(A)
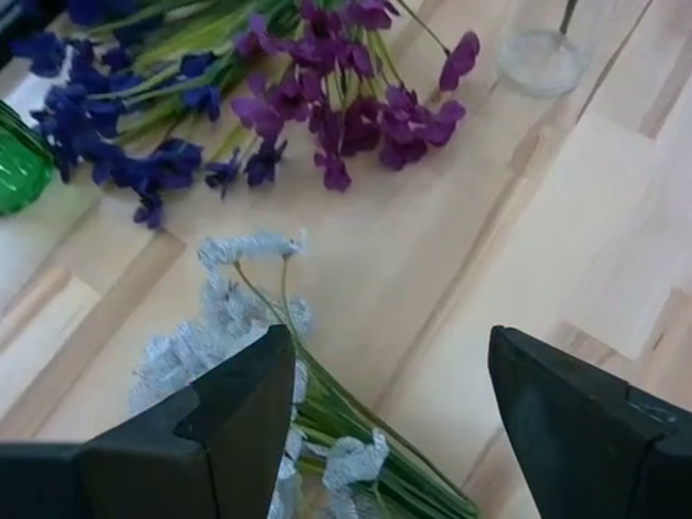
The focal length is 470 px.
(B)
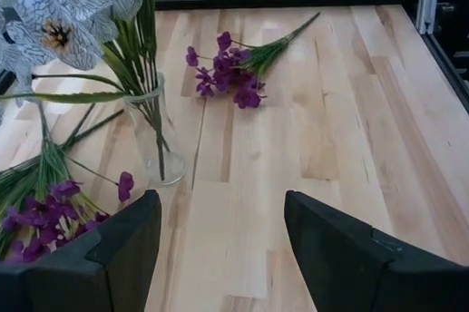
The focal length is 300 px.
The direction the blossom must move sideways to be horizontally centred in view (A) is left.
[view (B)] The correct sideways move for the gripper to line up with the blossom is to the left.
